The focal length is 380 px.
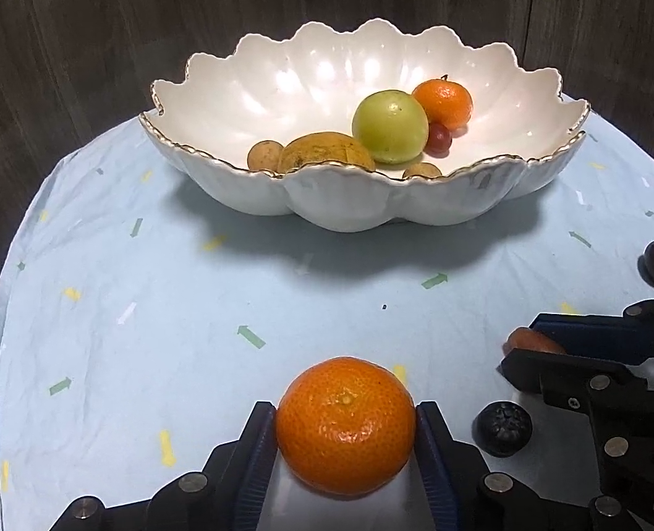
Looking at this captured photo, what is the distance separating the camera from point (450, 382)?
139 mm

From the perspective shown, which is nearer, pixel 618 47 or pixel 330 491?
pixel 330 491

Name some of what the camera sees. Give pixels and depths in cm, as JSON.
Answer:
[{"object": "small oblong red-brown fruit", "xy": [531, 340], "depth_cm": 13.5}, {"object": "light blue cloth", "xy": [163, 297], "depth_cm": 18.1}, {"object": "green apple", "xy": [389, 126], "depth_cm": 21.1}, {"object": "small mandarin", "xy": [442, 101], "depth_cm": 24.2}, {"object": "dark bumpy berry", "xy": [503, 429], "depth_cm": 11.4}, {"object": "large orange", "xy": [345, 425], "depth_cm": 9.8}]

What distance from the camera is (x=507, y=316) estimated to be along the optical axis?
0.16 metres

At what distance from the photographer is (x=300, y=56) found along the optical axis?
12.22 inches

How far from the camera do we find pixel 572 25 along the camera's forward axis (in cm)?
33.2

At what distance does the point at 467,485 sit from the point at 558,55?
1.708ft

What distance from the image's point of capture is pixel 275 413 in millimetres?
114

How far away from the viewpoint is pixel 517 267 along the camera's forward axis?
178 mm

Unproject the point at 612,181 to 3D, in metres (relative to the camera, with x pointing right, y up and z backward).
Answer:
(0.218, 0.074, -0.230)

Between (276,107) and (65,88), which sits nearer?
(276,107)

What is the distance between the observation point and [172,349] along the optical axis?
15.9 centimetres

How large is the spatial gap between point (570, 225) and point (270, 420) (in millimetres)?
203

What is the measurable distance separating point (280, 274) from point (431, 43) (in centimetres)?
26.5

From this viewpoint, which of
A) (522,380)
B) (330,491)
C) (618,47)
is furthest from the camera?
(618,47)

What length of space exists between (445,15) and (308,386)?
54.6 centimetres

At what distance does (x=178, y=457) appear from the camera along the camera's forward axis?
12.3cm

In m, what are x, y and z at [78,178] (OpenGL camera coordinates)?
(-0.219, 0.084, -0.279)
